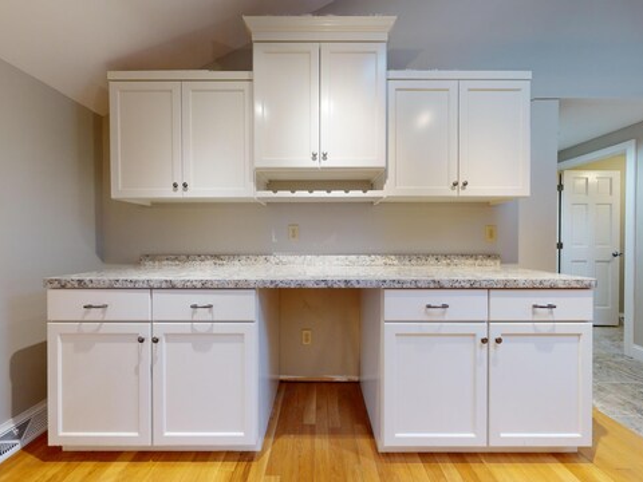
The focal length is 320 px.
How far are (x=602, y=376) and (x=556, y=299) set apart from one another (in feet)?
5.59

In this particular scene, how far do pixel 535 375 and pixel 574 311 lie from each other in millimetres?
361

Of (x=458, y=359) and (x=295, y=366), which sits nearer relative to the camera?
(x=458, y=359)

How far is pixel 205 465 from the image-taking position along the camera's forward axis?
5.10 feet

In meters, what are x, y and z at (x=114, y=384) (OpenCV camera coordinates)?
(-1.00, 0.69, 1.55)

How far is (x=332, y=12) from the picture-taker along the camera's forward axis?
7.69 feet

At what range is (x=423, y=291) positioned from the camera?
1547 mm

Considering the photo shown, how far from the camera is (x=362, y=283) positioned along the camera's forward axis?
152cm

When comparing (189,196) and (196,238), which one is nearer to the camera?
(189,196)

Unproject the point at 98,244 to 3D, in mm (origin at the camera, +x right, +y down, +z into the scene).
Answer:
(-1589, 22, 2288)

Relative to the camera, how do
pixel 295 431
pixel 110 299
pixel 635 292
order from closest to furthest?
pixel 110 299 → pixel 295 431 → pixel 635 292

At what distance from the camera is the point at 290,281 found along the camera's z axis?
153cm

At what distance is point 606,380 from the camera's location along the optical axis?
8.20 ft

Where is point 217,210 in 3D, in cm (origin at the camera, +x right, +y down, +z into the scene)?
(-75, -22, 232)

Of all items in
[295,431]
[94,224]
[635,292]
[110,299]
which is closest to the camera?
[110,299]

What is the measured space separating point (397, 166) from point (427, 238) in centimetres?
66

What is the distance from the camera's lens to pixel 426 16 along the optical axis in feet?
7.57

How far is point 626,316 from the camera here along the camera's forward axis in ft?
9.96

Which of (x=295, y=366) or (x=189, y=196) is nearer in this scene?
(x=189, y=196)

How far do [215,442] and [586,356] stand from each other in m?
1.84

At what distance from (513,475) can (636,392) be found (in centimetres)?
156

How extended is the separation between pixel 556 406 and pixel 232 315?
64.2 inches

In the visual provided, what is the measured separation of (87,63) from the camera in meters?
1.91
